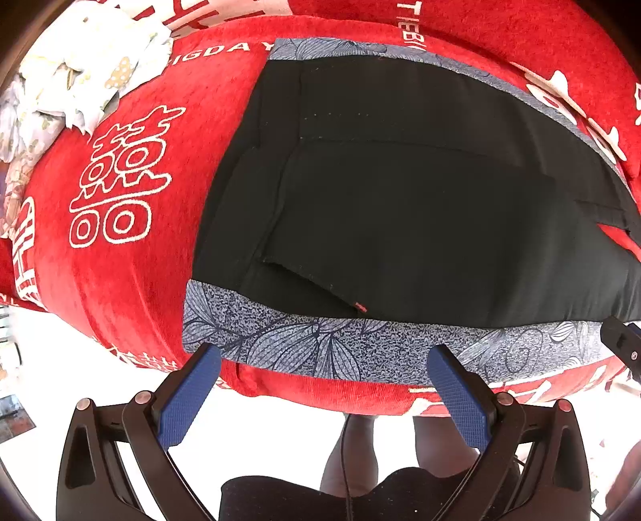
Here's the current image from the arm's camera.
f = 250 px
Q1. In this picture, how far from the camera is the red sofa seen at 120,261 in mm? Return JSON.
A1. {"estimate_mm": 188}

Q2. Compute the depth of the point at 289,220 in camera coordinates. Give it in mm. Return JSON.
A2. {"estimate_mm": 174}

Q3. Given the point at 132,321 and the point at 452,368, return the one closer to the camera. Return JSON.
A3. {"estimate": "point at 452,368"}

Q4. Quick one: depth of the point at 177,233 in mm? Return JSON.
A4. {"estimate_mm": 191}

Q5. From where this photo was taken, how far away is the point at 354,311 in mm? Return JSON.
A5. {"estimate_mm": 163}

